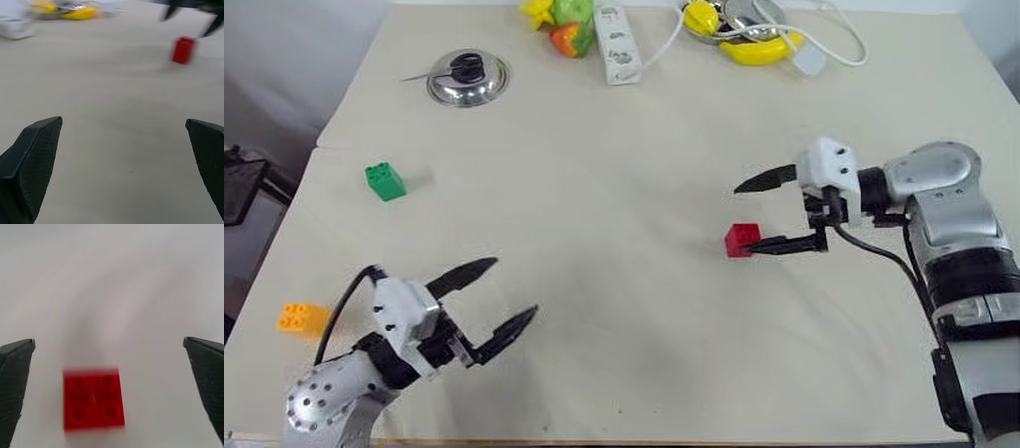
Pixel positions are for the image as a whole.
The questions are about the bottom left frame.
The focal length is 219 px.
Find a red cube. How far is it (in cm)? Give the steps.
Location: (93, 400)
Edge pixels: (64, 401), (121, 395)
Span in pixels = √((121 - 64)² + (401 - 395)²) = 57 px
True span ≈ 3.1 cm
Depth = focal length × true span / span in pixels = 219 × 3.1 / 57 = 11.9 cm
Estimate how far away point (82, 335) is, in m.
0.18
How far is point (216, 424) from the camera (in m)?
0.08
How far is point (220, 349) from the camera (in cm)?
7.8
